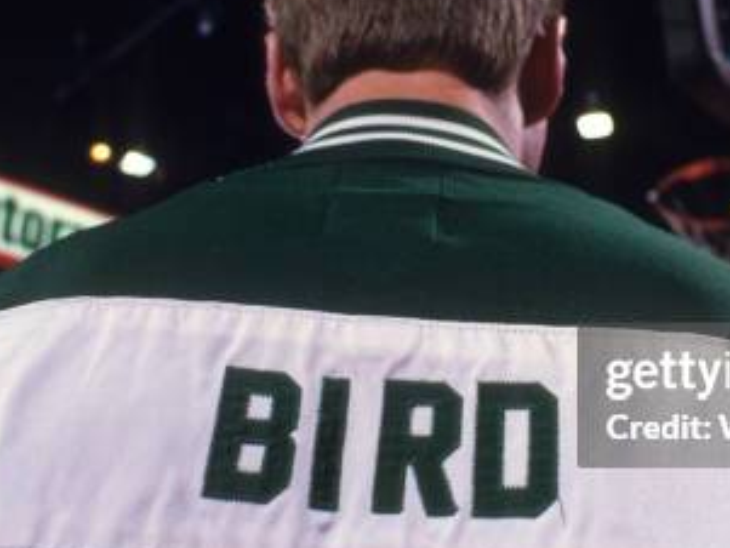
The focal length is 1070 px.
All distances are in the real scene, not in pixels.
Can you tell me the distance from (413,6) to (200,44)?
669 centimetres

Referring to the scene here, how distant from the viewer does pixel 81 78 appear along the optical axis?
7.58 meters

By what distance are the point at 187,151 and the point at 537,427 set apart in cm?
806

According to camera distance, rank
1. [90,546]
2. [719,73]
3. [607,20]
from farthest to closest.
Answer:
[607,20]
[719,73]
[90,546]

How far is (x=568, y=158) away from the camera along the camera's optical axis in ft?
29.7

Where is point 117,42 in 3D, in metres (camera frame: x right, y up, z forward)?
(-1.68, 1.58, 7.34)

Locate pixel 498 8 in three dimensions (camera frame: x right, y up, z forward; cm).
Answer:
(14, 28, 109)

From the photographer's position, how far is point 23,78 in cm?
765

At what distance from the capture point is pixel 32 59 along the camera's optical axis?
24.6 ft

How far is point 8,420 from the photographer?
0.84 m

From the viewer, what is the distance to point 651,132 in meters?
8.66

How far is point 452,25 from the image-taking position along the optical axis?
1.07 metres

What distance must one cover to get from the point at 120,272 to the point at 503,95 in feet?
1.42

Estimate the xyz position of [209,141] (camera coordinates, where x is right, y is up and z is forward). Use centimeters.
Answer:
(-124, 106, 863)

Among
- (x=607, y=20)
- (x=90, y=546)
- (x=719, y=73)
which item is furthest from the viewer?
(x=607, y=20)

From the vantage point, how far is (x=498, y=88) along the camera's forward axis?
3.52 ft

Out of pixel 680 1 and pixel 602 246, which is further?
pixel 680 1

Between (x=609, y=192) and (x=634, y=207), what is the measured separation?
1.17ft

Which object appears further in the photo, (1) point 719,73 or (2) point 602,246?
(1) point 719,73

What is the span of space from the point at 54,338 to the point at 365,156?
305 mm

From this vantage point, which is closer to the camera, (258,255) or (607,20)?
(258,255)

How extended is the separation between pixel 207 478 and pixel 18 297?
0.75ft

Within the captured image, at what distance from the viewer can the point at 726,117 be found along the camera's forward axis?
11.1 feet
